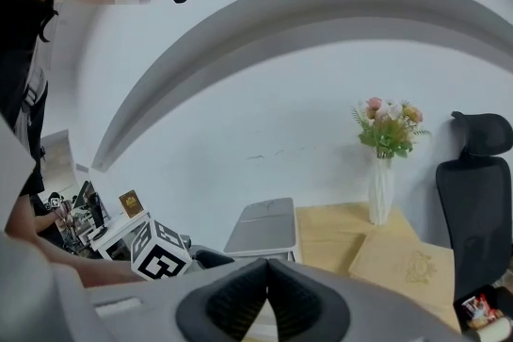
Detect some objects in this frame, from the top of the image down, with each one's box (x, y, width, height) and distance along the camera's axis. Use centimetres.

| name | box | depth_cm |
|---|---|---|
| flower bouquet | [353, 97, 77, 128] | 25.2 |
| white vase | [368, 157, 26, 68] | 32.0 |
| black and white marker cube | [131, 220, 61, 60] | 15.1 |

